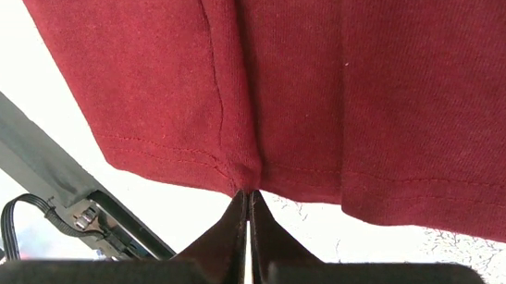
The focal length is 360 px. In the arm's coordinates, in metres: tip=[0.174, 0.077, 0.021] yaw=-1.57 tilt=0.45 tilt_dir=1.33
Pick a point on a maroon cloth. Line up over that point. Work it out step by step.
Maroon cloth: at (357, 67)
Where the gripper would land: (258, 181)
Error right in the picture ≈ 0.030 m
Error up in the picture ≈ 0.065 m
Picture right, in the arm's axes = (cos(yaw), sin(yaw)) = (cos(-1.57), sin(-1.57)) = (0.001, -1.000)
Picture up, in the arm's axes = (-sin(yaw), cos(yaw)) = (1.000, 0.001)
Move = error right * picture right + error up * picture up = 0.030 * (0.001, -1.000) + 0.065 * (1.000, 0.001) = (0.065, -0.030) m
New position = tip + move = (0.174, 0.077) + (0.065, -0.030) = (0.239, 0.047) m
Length of the move = sqrt(0.065^2 + (-0.030)^2) = 0.072 m
Lined up before the move (within 0.02 m)? 0.072 >= 0.02, so no
